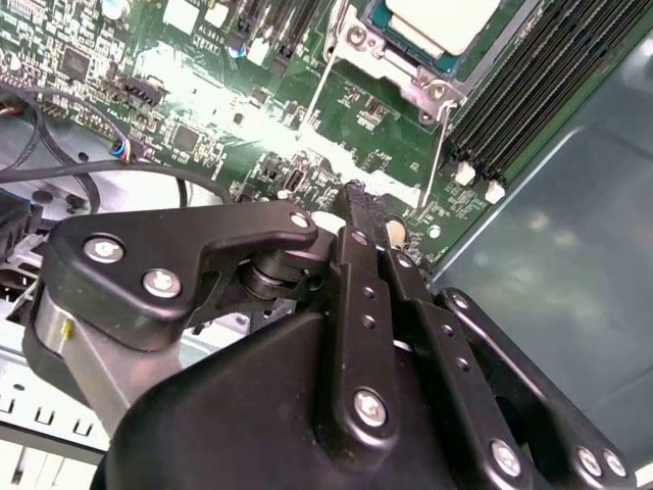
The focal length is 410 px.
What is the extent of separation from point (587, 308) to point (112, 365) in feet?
0.527

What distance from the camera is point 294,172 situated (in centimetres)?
20.7

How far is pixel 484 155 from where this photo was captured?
0.209 meters

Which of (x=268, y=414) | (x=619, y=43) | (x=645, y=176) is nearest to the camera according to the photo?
(x=268, y=414)

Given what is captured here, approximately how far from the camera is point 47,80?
19.4 centimetres

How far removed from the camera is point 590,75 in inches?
7.52

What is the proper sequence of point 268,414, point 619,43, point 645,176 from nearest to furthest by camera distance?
point 268,414 < point 645,176 < point 619,43

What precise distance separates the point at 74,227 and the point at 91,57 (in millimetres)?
158

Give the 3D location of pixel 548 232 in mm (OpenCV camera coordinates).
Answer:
(104, -5, 188)

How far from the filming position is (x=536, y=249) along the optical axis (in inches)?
7.44

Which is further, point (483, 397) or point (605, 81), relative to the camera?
point (605, 81)

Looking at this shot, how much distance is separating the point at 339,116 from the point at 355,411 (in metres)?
0.169

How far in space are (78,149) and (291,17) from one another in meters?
0.141

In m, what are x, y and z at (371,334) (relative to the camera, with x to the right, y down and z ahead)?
(0.009, 0.018, 0.080)

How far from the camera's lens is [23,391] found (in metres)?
0.192

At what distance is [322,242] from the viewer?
0.406 ft

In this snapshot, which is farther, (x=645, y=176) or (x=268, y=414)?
(x=645, y=176)

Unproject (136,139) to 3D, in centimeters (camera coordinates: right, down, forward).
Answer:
(-9.8, -5.4, 21.0)

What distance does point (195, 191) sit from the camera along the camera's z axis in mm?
242

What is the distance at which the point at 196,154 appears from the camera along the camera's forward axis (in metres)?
0.215

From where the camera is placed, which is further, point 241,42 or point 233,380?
point 241,42

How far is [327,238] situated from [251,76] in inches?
4.30

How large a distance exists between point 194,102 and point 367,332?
0.166 m
